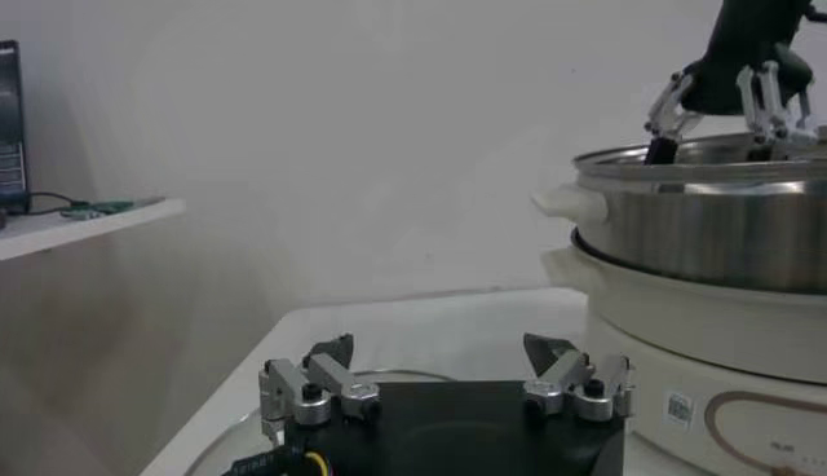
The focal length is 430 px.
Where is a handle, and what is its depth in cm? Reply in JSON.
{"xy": [575, 203], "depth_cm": 32.8}
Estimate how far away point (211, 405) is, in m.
0.46
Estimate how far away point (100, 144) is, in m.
0.71
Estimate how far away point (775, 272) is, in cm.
23.8
